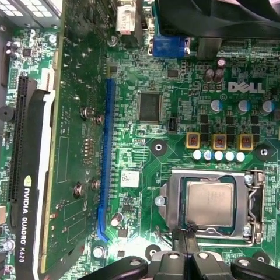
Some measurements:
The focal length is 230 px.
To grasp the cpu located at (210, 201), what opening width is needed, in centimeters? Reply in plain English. The real-world width of the cpu located at (210, 201) is close to 3.2 centimeters.
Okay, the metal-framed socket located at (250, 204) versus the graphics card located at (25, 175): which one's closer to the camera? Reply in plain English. In the depth comparison of the metal-framed socket located at (250, 204) and the graphics card located at (25, 175), the closer one is the graphics card.
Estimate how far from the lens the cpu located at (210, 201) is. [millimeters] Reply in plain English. Seen from the camera, the cpu located at (210, 201) lies at a depth of 158 millimeters.
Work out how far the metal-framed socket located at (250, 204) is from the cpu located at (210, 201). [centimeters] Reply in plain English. The direct distance between the metal-framed socket located at (250, 204) and the cpu located at (210, 201) works out to 2.9 centimeters.
